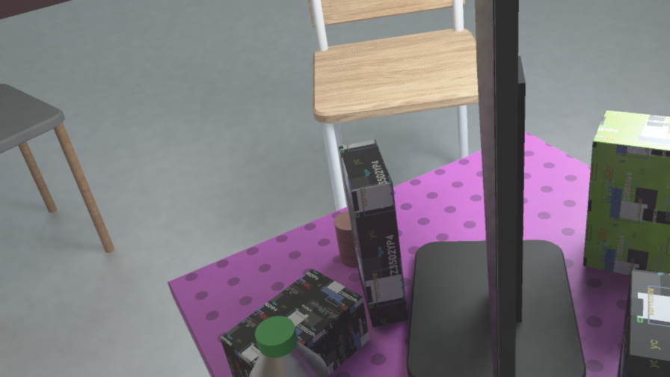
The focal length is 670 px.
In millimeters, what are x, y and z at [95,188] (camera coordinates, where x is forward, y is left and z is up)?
(2336, 835, -1)

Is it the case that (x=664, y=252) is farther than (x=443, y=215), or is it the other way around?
(x=443, y=215)

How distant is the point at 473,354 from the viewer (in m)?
0.663

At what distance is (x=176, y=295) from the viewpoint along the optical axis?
81.8 centimetres

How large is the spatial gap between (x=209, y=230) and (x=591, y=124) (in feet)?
4.241

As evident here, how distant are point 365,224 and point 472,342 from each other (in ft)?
0.543

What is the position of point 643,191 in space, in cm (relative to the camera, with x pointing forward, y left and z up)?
(67.4, -31.0, -0.3)

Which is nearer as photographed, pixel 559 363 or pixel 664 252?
pixel 559 363

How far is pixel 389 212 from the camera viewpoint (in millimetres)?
648

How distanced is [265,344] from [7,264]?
1810 mm

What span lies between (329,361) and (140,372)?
104.9cm

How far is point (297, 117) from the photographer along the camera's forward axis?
257.1cm

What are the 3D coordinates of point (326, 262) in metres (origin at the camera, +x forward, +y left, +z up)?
(0.830, 0.011, -0.092)

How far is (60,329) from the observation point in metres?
1.749

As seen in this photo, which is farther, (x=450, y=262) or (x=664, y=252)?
(x=450, y=262)

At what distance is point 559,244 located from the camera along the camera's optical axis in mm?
797

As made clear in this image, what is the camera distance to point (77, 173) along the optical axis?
185.2 cm

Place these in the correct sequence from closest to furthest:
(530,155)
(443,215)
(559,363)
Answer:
(559,363) < (443,215) < (530,155)

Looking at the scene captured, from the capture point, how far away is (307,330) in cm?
65.0

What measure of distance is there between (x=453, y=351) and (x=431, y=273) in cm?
12.0

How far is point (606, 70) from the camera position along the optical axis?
8.313 feet

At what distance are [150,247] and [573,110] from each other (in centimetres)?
148.1

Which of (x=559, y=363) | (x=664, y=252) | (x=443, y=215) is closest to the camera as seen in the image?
(x=559, y=363)
